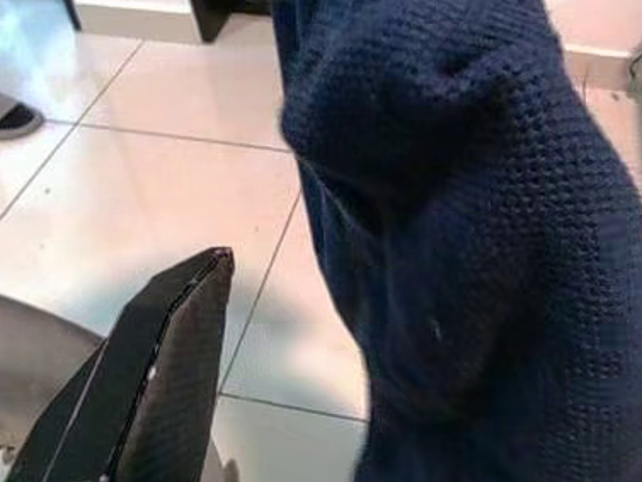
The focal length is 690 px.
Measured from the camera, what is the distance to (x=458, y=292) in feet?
0.264

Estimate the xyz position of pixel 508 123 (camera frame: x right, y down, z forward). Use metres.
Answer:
(0.019, -0.012, 0.068)

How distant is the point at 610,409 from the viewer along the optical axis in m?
0.071

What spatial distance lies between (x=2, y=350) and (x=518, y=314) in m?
0.453

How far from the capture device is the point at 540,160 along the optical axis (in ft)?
0.230

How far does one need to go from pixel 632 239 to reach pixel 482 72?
26mm

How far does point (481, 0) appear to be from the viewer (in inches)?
2.85

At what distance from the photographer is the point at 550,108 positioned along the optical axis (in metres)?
0.073

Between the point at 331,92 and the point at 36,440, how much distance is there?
4.8 centimetres

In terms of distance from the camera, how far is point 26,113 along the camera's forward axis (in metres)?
1.420

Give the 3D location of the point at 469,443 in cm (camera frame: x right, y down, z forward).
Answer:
(2.1, 2.8, 9.7)

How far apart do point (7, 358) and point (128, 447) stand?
1.438 feet

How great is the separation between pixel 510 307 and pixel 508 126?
22mm

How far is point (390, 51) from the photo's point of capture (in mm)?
72

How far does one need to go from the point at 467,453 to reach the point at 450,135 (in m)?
0.049

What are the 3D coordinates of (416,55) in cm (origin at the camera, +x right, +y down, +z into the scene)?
(1.0, -2.0, 7.1)

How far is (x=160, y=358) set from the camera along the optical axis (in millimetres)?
83

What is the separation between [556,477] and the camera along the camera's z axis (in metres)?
0.080
